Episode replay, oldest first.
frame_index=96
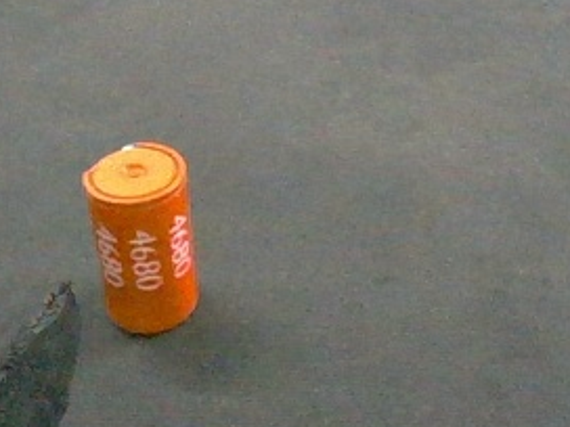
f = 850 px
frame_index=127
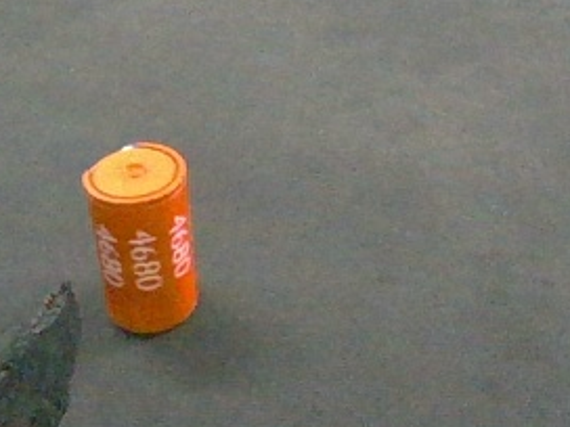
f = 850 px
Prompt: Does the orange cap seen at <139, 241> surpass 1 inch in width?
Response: yes

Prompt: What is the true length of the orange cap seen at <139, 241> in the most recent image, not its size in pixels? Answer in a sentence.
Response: The physical length of the orange cap seen at <139, 241> in the most recent image comes to roughly 3.5 inches.

